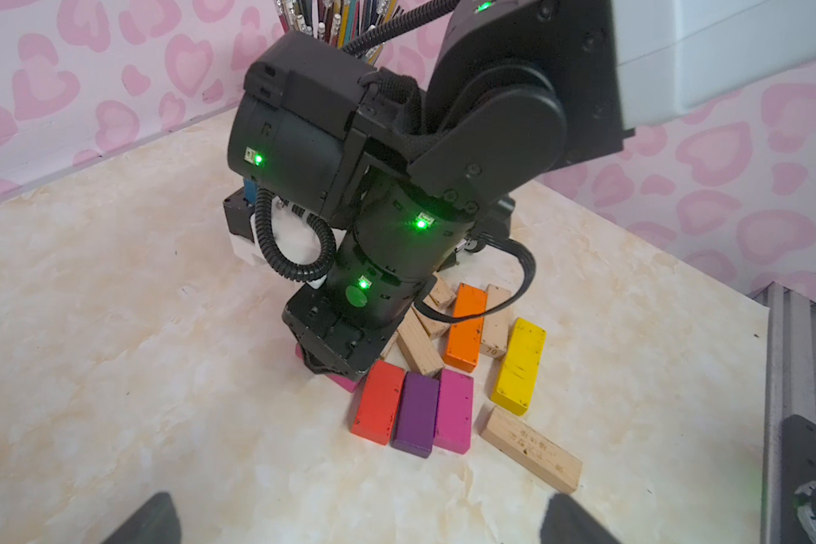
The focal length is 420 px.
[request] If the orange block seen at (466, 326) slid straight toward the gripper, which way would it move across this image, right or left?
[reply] left
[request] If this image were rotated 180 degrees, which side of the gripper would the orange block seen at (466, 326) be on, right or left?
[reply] left
